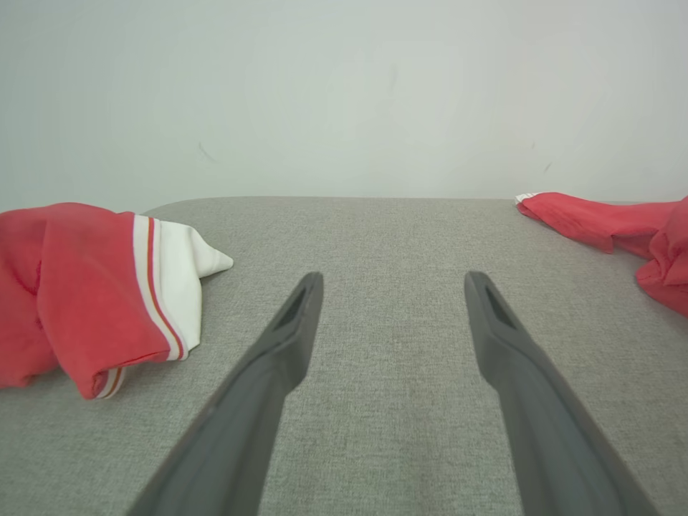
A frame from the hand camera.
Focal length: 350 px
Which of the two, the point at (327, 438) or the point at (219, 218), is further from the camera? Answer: point at (219, 218)
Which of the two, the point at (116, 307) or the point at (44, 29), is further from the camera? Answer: point at (44, 29)
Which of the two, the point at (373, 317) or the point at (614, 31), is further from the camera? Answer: point at (614, 31)
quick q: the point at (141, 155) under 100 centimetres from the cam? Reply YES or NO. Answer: YES
